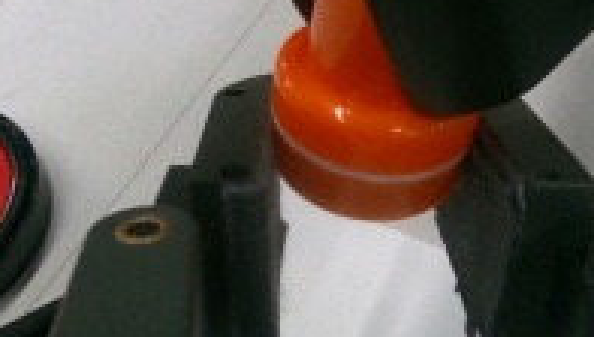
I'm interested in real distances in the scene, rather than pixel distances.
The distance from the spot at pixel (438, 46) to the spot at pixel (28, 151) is 14.7 cm.
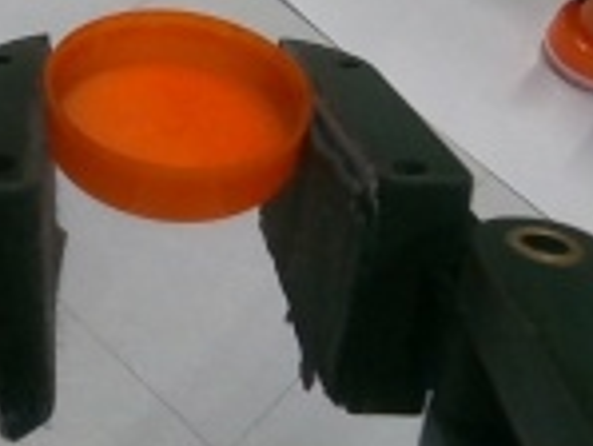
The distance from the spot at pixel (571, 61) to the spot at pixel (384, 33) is 4.5 cm.
